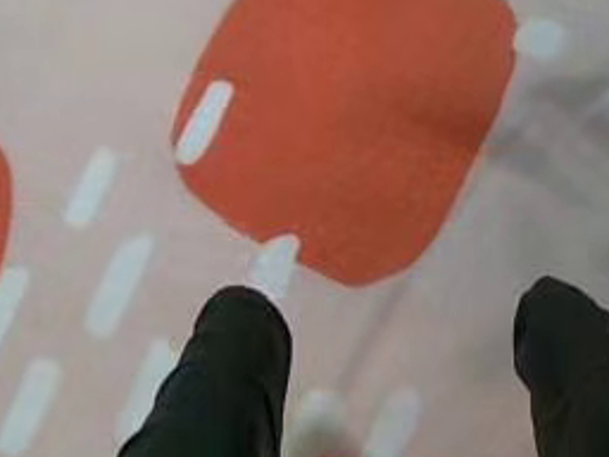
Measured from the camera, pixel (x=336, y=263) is 6.1 in away.
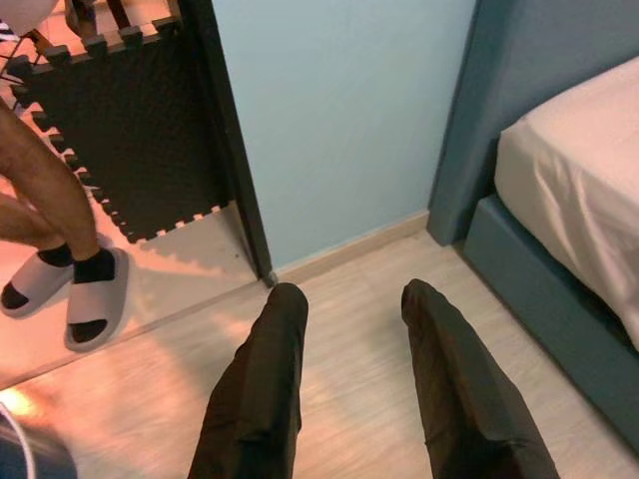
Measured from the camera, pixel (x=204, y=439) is 2.5 in away.
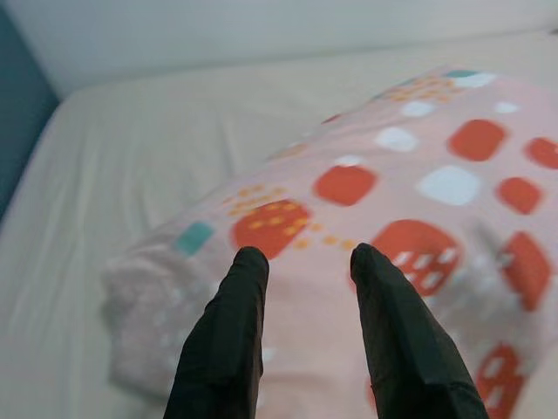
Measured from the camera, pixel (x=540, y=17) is 35.0 in away.
